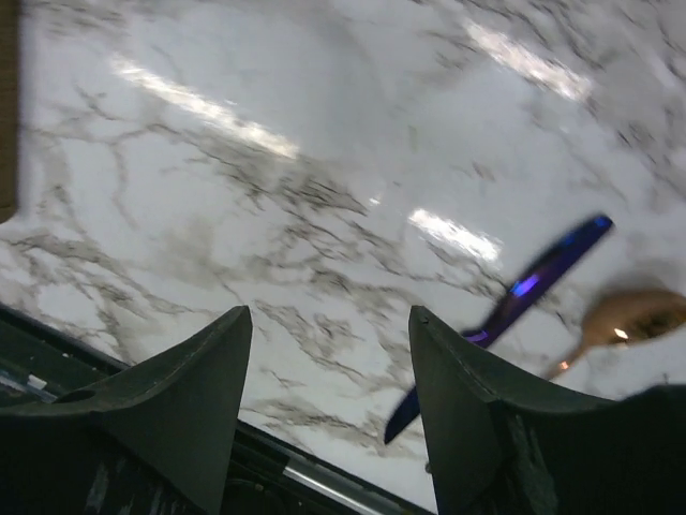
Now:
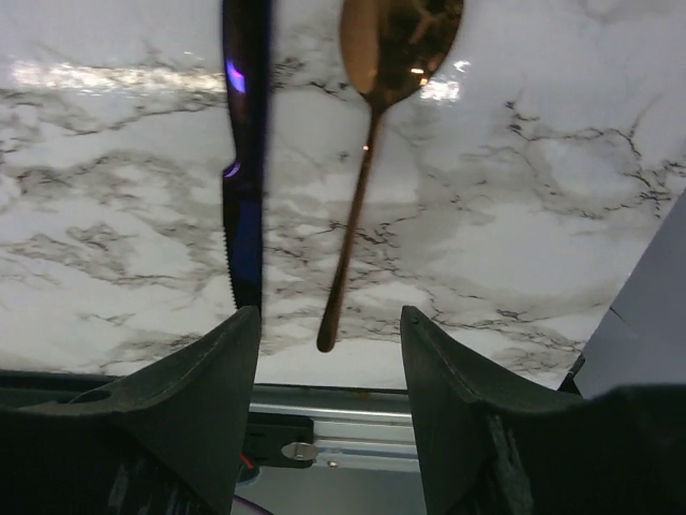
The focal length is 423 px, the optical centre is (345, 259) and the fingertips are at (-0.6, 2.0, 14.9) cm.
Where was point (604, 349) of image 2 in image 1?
out of view
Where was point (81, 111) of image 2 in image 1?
[401, 260]
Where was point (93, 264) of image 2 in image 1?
[311, 341]
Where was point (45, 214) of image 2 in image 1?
[312, 299]
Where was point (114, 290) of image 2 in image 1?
[307, 363]
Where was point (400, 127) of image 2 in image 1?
[592, 359]
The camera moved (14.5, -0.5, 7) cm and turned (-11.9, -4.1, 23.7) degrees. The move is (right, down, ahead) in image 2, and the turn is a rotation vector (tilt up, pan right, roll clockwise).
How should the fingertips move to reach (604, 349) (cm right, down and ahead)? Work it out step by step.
In image 1: out of view, so can't triangulate
Depth by eye: about 27.5 cm
Right of the camera: about 17.0 cm
Down from the camera: about 5.9 cm
Offset = (right, down, depth) - fingertips = (17.0, 5.9, 27.5) - (-0.6, 2.0, 14.9) = (17.6, 3.9, 12.6) cm
Would closing now pinch that exact spot? no
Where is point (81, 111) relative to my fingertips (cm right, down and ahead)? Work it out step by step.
In image 1: (401, 260)
Lens distortion: small
Corrected for the turn = (401, 260) rotated by (11.9, 4.1, -23.7) degrees = (410, 143)
Shift in x = 410 - 81 = 329 px
Pixels from centre = 410 - 345 = 65 px
Depth = (focal length * move right - pixels from centre * move ahead) / shift = (423 * 14.5 - 65 * 7) / 329 = (6133.5 - 455) / 329 = 5678.5 / 329 = 17.3 cm
Right of the camera: about -11.0 cm
Down from the camera: about -6.2 cm
Offset = (right, down, depth) - fingertips = (-11.0, -6.2, 17.3) - (-0.6, 2.0, 14.9) = (-10.4, -8.2, 2.4) cm
Would closing now pinch that exact spot? no
